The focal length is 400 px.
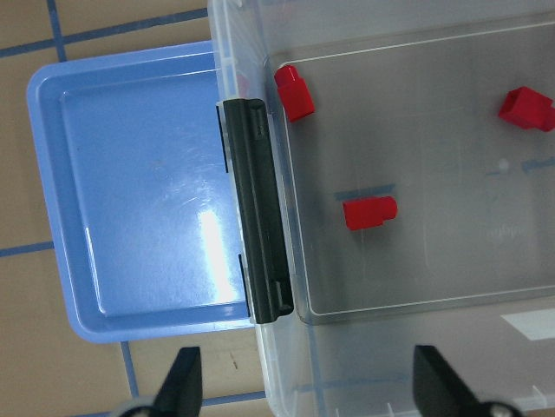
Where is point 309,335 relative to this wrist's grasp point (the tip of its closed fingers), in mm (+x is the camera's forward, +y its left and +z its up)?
(345, -23, -102)

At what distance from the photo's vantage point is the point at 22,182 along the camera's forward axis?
499 millimetres

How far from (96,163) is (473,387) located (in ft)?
1.56

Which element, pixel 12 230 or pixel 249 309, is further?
pixel 12 230

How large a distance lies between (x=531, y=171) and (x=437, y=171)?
110 millimetres

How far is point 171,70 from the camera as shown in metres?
0.47

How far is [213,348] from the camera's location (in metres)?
0.51

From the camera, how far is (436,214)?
483 millimetres

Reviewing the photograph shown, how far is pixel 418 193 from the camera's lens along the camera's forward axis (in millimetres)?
481

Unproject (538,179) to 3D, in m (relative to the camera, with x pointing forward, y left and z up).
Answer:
(0.474, -0.306, 0.034)

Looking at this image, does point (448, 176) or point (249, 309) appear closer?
point (249, 309)

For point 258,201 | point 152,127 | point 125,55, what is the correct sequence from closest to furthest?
point 258,201, point 125,55, point 152,127

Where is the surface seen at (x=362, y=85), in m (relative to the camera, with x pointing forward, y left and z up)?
(0.469, -0.096, 0.143)

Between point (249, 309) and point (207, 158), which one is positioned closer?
point (249, 309)

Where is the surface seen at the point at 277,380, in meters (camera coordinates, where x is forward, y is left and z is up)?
(0.338, 0.003, -0.146)

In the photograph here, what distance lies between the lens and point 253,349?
510 mm

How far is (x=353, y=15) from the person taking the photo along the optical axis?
1.510 feet

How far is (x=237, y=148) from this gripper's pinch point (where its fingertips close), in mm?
189

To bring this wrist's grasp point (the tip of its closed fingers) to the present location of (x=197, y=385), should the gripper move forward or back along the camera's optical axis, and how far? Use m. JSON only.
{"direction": "back", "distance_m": 0.021}

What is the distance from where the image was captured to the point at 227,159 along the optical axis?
32.3 cm

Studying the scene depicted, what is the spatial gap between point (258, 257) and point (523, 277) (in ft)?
1.18

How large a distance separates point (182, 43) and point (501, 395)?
0.49m

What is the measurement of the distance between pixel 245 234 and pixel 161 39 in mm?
292

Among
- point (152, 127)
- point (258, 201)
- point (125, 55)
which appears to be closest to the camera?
point (258, 201)

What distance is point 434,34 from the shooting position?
46.0 centimetres

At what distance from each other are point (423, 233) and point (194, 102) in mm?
317

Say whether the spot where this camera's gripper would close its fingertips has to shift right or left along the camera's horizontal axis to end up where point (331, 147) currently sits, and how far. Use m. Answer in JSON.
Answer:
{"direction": "right", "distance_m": 0.048}
